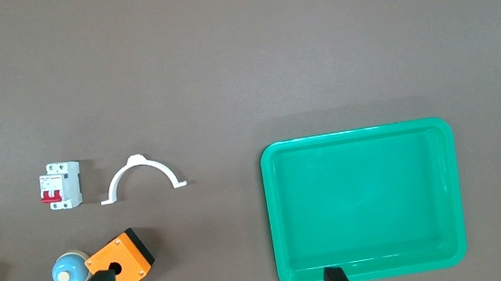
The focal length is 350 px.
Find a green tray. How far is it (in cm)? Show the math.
Location: (363, 200)
Edge pixels: (270, 219), (459, 189)
Apparent size = √((459 − 270)² + (219 − 189)²) = 191 px
Real size ≈ 33.1 cm
Depth = focal length × real size ÷ apparent size = 350 × 33.1 ÷ 191 = 60.7 cm
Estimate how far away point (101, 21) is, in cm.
61.0
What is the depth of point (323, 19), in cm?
61.2
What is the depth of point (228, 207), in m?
0.629
